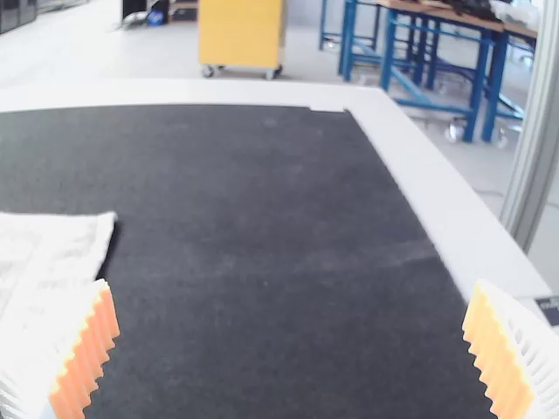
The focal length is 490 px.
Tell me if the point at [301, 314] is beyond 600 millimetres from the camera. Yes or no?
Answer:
No
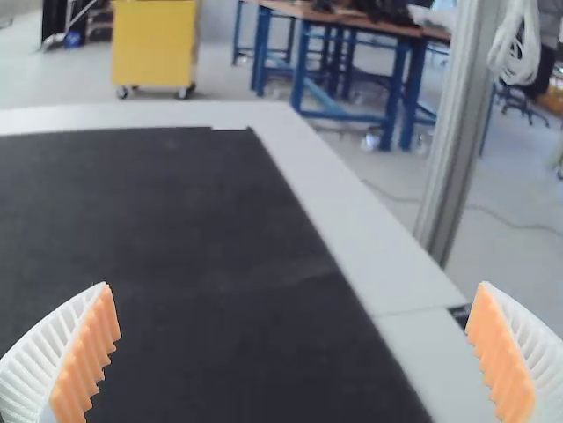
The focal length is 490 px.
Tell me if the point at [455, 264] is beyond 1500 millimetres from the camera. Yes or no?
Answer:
Yes
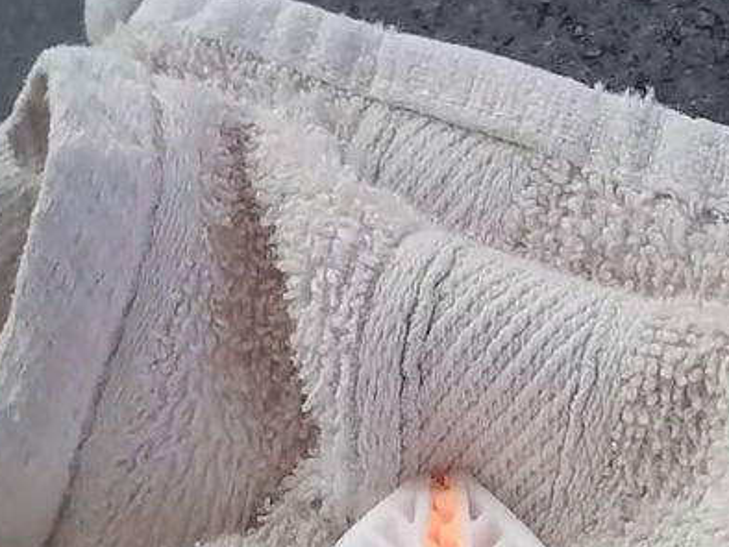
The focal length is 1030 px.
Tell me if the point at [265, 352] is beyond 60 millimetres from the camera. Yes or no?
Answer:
Yes
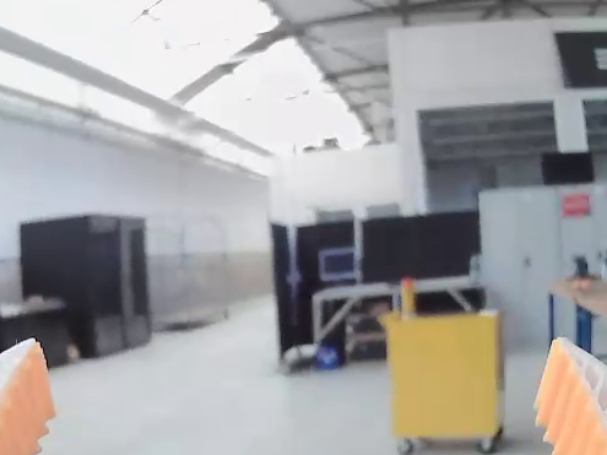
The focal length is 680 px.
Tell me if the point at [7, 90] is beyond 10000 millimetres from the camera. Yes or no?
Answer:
No
